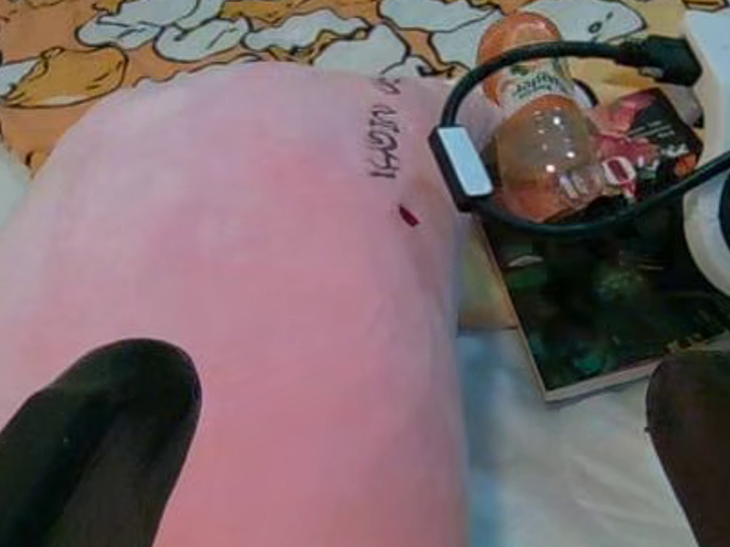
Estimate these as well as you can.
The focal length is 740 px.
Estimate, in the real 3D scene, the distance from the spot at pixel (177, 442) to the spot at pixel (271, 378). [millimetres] 127
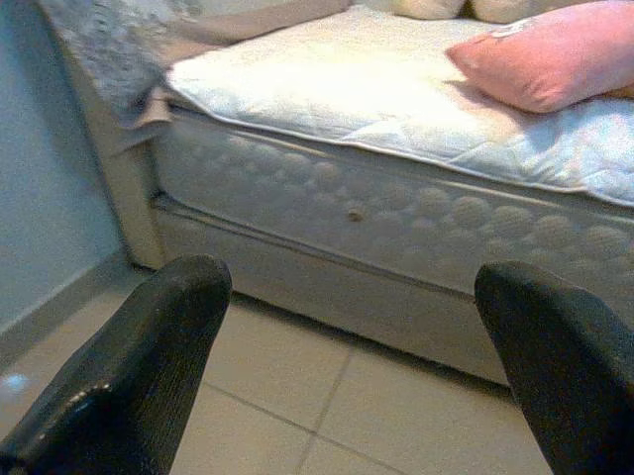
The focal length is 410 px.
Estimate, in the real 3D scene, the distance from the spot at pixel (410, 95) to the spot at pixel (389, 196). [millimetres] 195
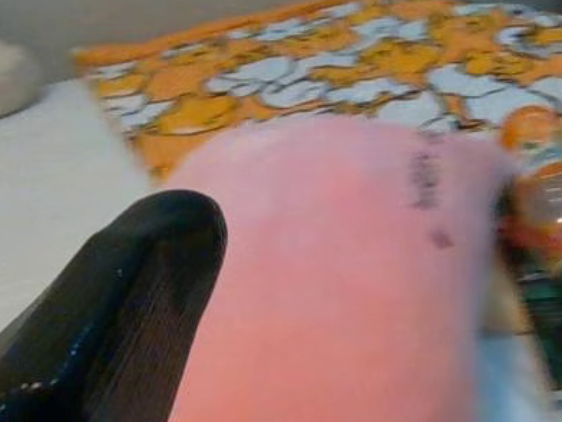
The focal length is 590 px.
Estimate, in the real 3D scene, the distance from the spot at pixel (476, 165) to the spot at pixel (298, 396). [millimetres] 203
